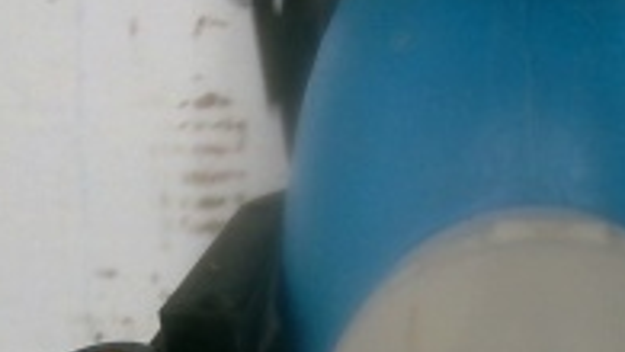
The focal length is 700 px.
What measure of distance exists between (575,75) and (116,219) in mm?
293

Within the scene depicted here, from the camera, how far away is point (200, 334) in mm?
73

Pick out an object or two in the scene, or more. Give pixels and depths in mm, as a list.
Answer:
- bottle (524,120): 69 mm

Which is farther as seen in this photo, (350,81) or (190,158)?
(190,158)

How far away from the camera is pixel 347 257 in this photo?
0.07m

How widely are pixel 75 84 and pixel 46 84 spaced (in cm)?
1.4

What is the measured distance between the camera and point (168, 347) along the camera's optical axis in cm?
7.5

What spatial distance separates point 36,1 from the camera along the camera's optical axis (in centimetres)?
33.9

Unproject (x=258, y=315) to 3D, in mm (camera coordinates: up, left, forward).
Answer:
(-15, 6, 78)

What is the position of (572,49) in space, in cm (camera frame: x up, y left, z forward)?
(1.4, -2.8, 7.2)

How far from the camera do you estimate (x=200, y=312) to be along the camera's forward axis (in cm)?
7.3

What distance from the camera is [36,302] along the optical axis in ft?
1.16

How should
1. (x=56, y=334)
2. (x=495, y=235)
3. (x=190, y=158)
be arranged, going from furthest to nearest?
1. (x=56, y=334)
2. (x=190, y=158)
3. (x=495, y=235)

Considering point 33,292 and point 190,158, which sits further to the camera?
point 33,292

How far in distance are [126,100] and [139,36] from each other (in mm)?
29

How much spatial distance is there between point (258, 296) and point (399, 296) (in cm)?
2.4

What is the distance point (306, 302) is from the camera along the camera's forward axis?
3.11 inches

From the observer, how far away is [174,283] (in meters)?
0.33
